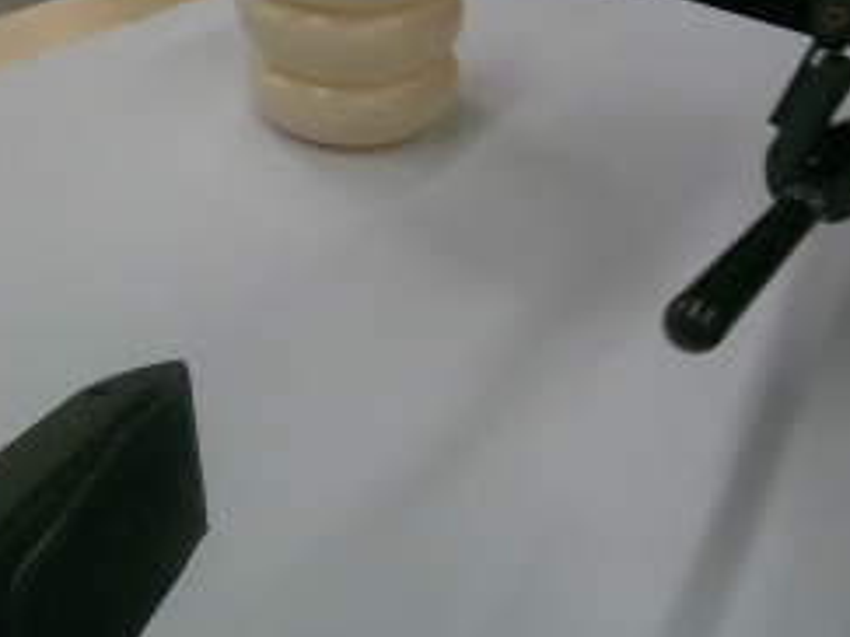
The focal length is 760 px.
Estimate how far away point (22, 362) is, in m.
0.252
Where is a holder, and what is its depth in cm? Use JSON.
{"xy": [348, 29], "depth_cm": 31.8}
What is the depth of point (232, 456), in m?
0.234
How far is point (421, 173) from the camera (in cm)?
35.3
